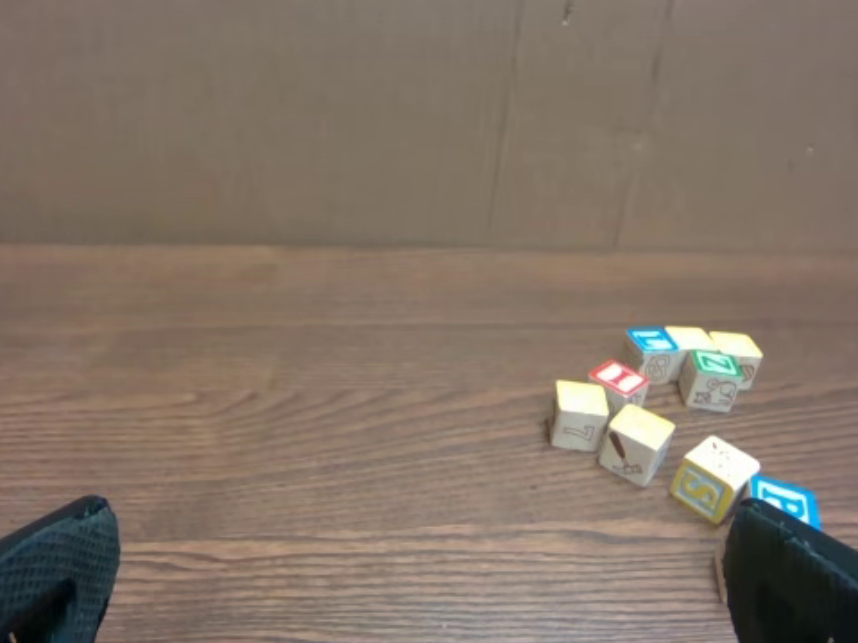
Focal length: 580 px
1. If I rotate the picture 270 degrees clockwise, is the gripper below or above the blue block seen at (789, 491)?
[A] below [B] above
[A]
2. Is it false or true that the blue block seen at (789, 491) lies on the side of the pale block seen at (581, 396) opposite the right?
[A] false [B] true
[A]
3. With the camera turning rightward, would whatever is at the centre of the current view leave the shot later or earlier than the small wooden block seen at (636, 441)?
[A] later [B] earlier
[B]
